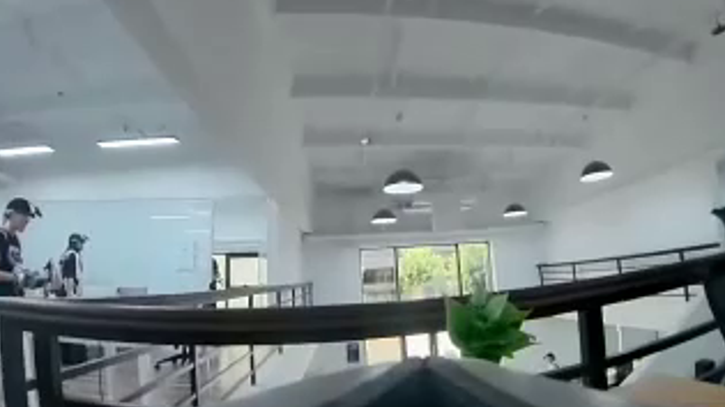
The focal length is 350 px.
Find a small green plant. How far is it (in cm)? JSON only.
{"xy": [489, 327], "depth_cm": 47.4}
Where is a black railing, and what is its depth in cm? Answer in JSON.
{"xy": [139, 320], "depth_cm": 62.5}
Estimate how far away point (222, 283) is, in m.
4.767
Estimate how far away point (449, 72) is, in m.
4.442
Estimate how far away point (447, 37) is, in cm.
375.7
